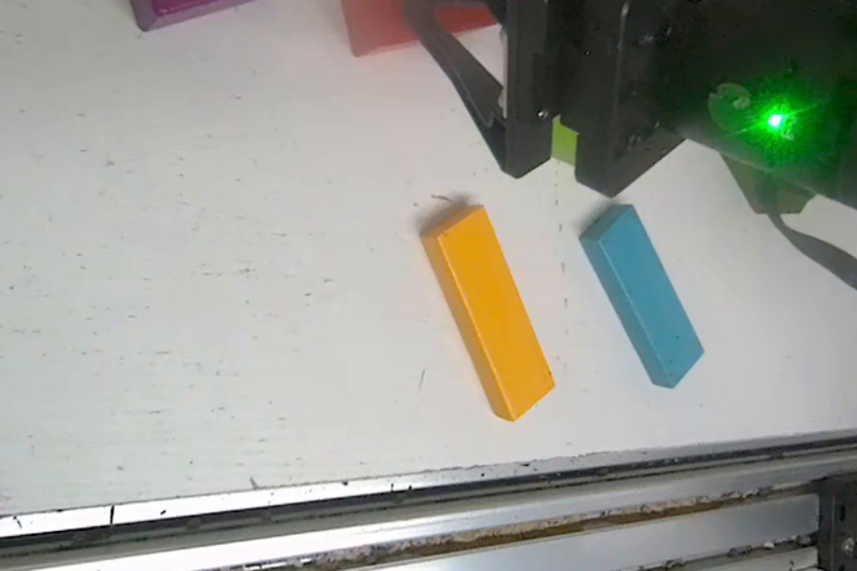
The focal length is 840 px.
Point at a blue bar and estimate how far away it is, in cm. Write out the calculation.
Pixel: (619, 243)
Opposite edges: (603, 214), (682, 378)
Size in pixels = sqrt((682 - 603)^2 + (378 - 214)^2) = 182 px
Real size: about 9.4 cm
Distance = focal length * real size / size in pixels = 840 * 9.4 / 182 = 43.4 cm
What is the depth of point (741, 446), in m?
0.488
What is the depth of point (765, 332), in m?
0.495
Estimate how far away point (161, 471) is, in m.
0.323
